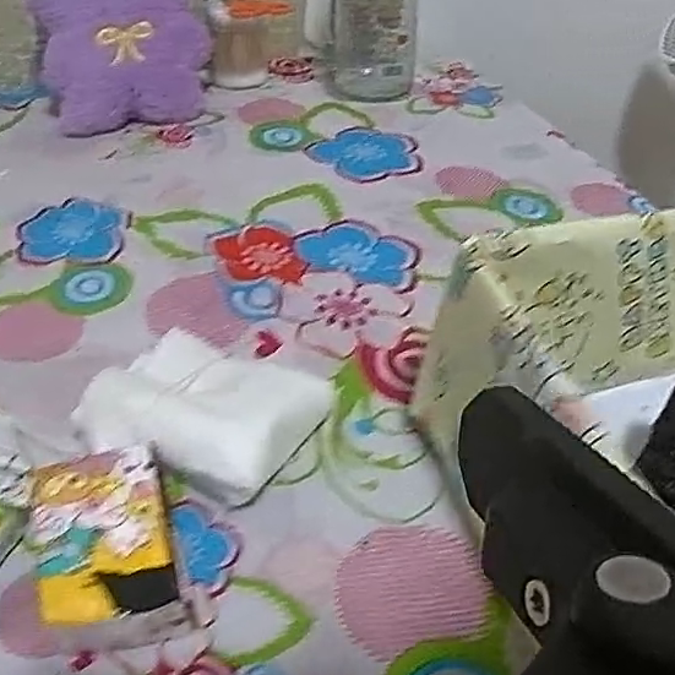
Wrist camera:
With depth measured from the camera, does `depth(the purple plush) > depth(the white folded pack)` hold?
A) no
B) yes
B)
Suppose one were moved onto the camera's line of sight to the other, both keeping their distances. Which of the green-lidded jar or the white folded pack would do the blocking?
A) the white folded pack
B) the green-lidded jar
A)
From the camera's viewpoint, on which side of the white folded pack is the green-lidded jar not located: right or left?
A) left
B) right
A)
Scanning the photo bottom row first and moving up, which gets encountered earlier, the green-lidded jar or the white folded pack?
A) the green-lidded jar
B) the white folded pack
B)
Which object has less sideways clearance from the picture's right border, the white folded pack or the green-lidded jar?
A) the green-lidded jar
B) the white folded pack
A)
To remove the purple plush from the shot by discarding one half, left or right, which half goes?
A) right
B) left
B)
